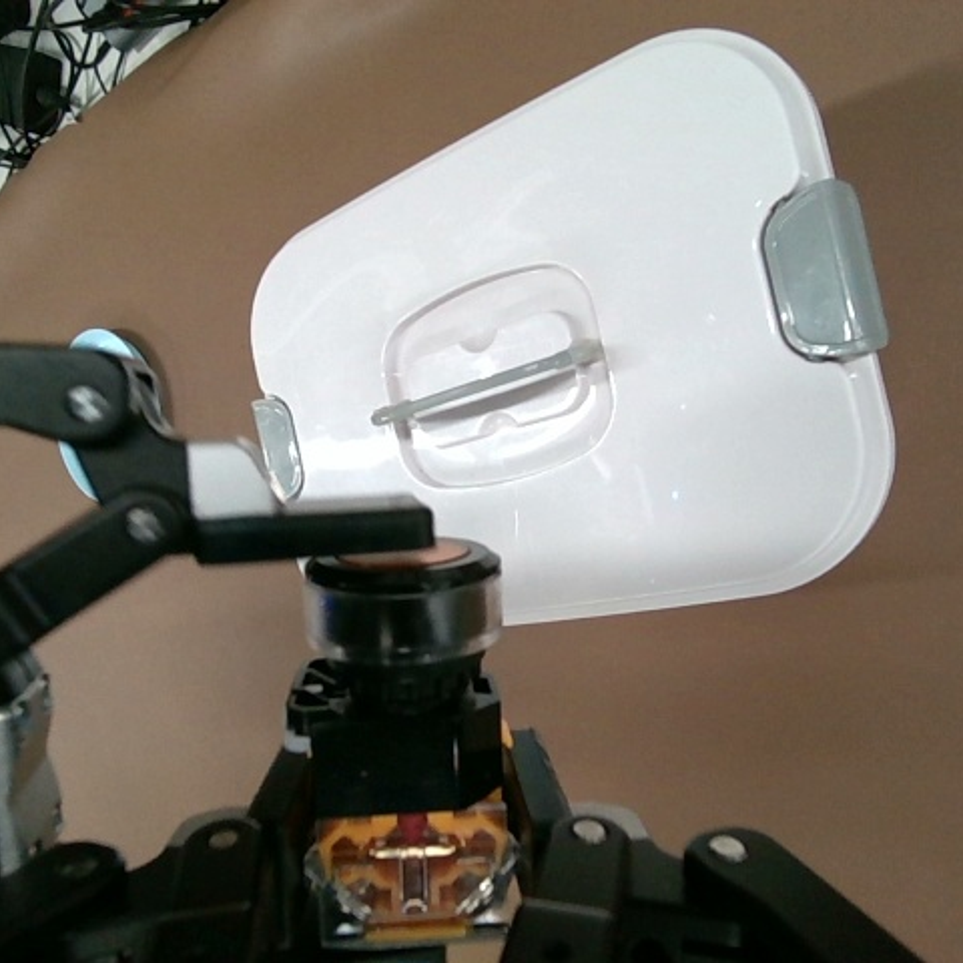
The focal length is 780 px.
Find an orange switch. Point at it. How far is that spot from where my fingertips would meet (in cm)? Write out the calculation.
Where the fingertips would meet: pixel (415, 767), depth ≈ 16.4 cm
Orange switch: pixel (408, 602), depth ≈ 12.3 cm
Forward = object depth − fingertip depth = 12.3 − 16.4 = -4.1 cm
Right of the fingertips ≈ 0.2 cm
Down from the fingertips ≈ -4.1 cm
Straight-line distance = √(forward² + right² + down²) = √((-4.1)² + 0.2² + (-4.1)²) = 5.8 cm
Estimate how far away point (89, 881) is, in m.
0.104
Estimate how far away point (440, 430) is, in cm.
40.0
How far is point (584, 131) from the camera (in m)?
0.338
